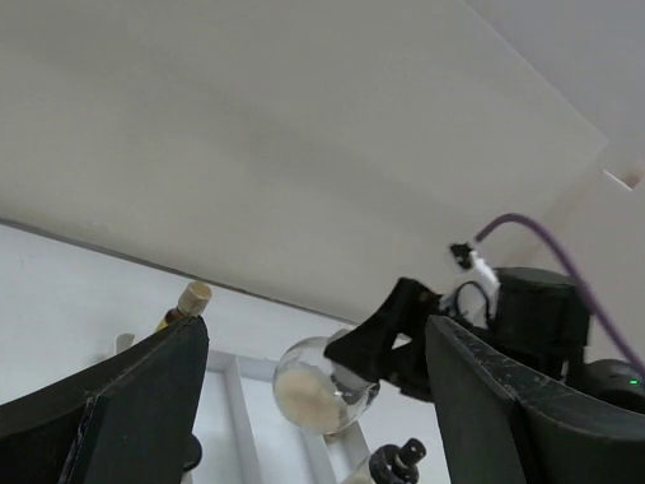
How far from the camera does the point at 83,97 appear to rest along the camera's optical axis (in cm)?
62.5

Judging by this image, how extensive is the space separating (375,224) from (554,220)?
41.6cm

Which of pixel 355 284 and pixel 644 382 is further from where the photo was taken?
pixel 355 284

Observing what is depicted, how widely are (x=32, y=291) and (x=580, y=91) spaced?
89.3 cm

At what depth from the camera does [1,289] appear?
0.578 metres

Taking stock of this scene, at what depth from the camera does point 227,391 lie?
0.645m

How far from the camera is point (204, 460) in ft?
1.782

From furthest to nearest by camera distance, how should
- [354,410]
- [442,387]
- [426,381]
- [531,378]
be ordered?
[354,410] > [426,381] > [442,387] > [531,378]

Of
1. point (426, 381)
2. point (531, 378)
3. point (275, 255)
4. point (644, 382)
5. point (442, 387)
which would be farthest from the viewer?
point (275, 255)

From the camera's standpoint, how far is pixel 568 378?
14.30 inches

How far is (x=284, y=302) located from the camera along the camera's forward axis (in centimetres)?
93.4

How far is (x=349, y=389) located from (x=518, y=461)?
461 mm

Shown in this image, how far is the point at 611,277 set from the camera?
91.2 cm

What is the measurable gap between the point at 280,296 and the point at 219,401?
1.031ft

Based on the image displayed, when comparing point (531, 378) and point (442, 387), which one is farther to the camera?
point (442, 387)

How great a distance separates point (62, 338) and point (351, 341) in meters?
0.342

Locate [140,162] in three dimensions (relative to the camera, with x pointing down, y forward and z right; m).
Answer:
(-0.108, 0.693, -0.249)

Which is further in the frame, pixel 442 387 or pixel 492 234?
pixel 492 234

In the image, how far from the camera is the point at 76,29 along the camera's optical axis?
0.581 meters

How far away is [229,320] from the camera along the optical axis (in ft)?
2.538

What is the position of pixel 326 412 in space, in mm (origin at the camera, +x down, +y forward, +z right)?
(180, 519, 4)

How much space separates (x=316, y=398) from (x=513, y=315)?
234 mm

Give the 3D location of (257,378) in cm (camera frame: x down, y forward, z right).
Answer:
(19.3, 69.3, -9.1)
